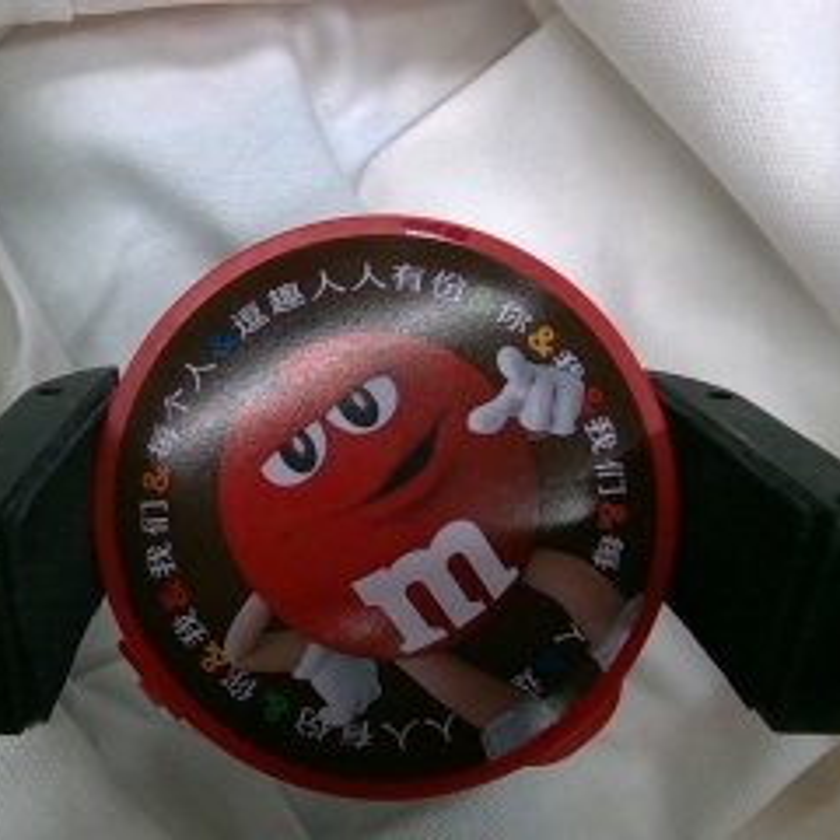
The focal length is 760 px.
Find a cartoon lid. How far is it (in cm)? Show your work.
Location: (383, 495)
Edges: (385, 218), (385, 796)
Span in the image = 796 − 218 = 578 px
Actual span ≈ 6.4 cm
Distance = focal length × actual span / span in the image = 760 × 6.4 / 578 = 8.4 cm
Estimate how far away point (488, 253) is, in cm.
8.6
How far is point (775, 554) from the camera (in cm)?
7.6
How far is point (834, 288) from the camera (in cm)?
13.7
